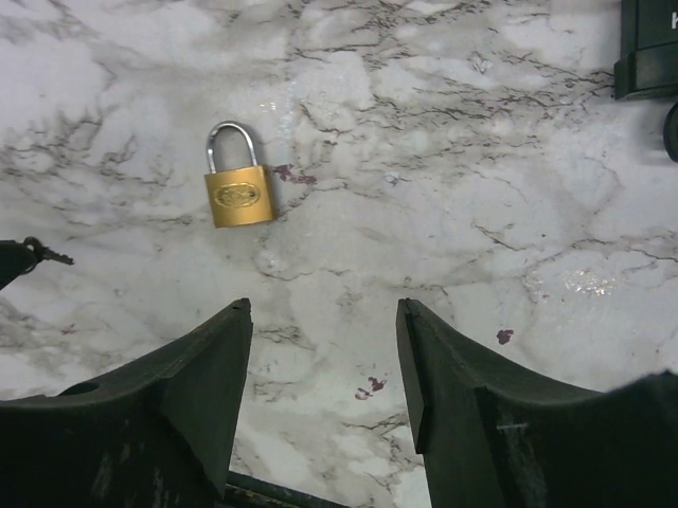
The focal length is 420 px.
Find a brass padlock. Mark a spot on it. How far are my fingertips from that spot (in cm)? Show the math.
Where the fingertips would meet: pixel (325, 311), depth: about 14.9 cm
Brass padlock: pixel (241, 200), depth: about 23.0 cm
Forward = object depth - fingertip depth = 23.0 - 14.9 = 8.1 cm
Right of the fingertips: about -5.0 cm
Down from the fingertips: about -5.1 cm
Distance = sqrt(forward^2 + right^2 + down^2) = sqrt(8.1^2 + (-5.0)^2 + (-5.1)^2) = 10.8 cm
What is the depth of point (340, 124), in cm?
22.2
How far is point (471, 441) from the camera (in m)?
0.070
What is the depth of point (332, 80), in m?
0.218
